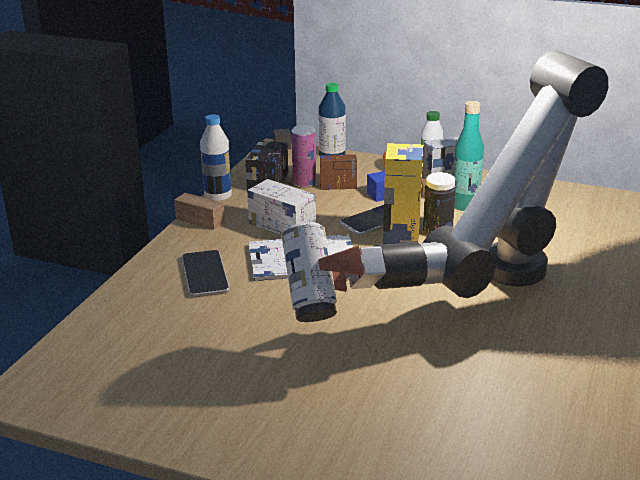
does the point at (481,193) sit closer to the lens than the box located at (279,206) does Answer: Yes.
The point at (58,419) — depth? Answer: About 139 cm.
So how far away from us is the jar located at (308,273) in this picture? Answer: About 148 cm.
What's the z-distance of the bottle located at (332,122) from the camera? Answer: About 217 cm.
